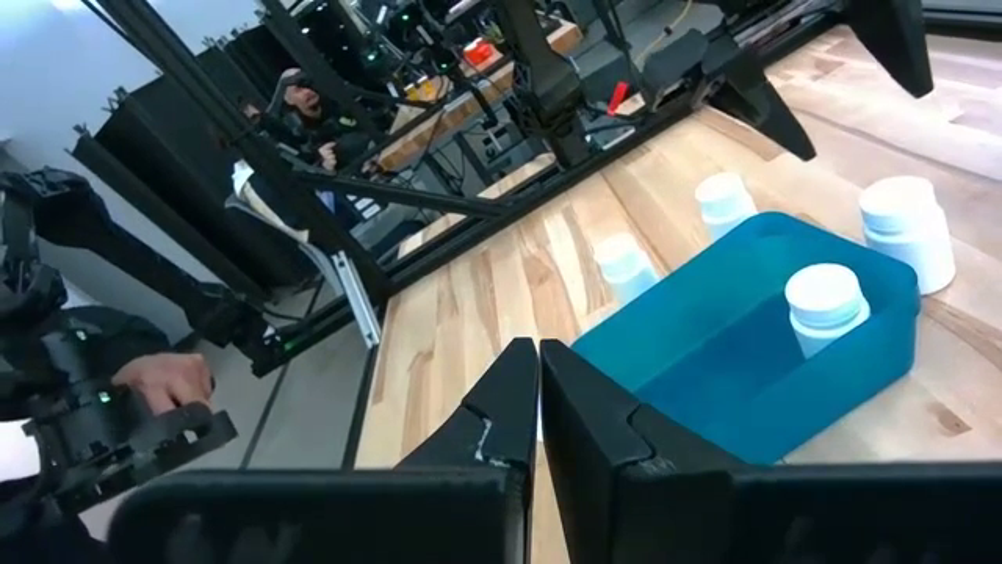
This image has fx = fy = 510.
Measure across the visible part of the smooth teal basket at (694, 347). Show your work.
Actual span ≈ 13.6 cm
Edges: (703, 253), (825, 427)
Span in the image = sqrt((825 - 703)^2 + (427 - 253)^2) = 213 px
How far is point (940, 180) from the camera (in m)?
0.382
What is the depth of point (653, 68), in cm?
28.6
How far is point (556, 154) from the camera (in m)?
0.729
